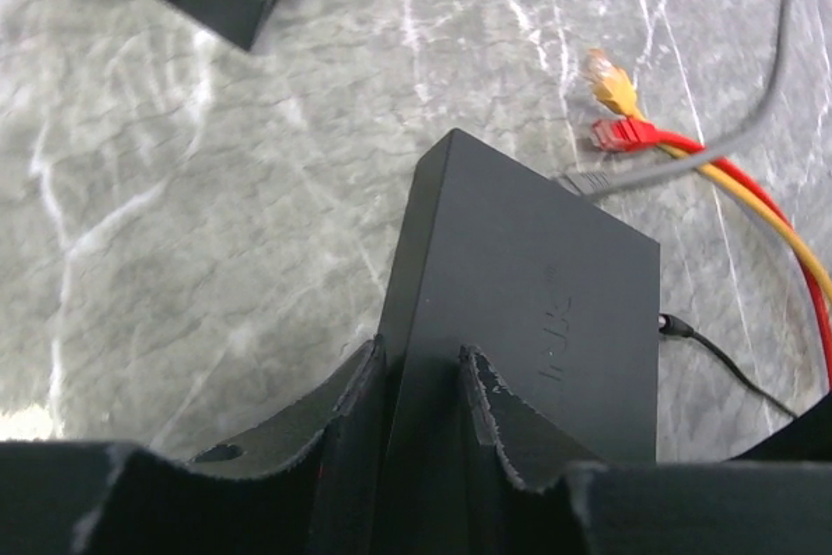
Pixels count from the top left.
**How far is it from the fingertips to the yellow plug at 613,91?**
Approximately 6.8 inches.

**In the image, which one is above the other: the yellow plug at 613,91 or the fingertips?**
The yellow plug at 613,91.

